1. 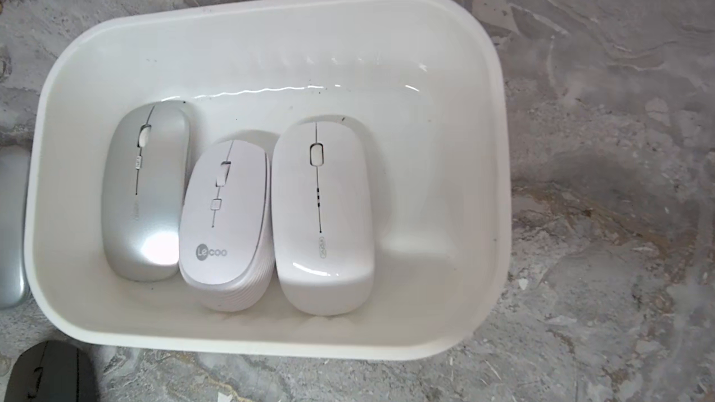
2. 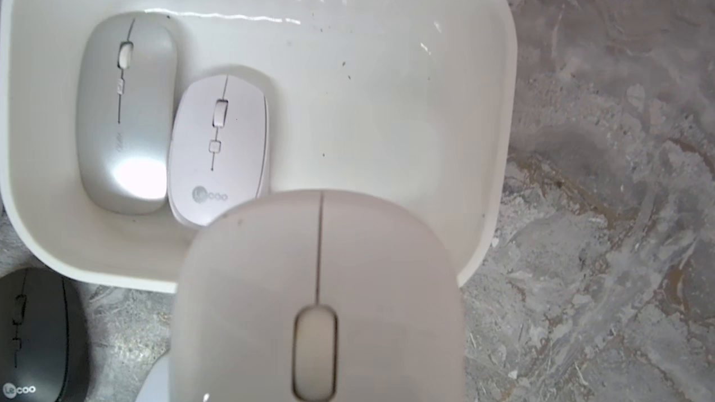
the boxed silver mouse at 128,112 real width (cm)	6
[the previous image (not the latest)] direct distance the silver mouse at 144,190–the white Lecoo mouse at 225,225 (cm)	7
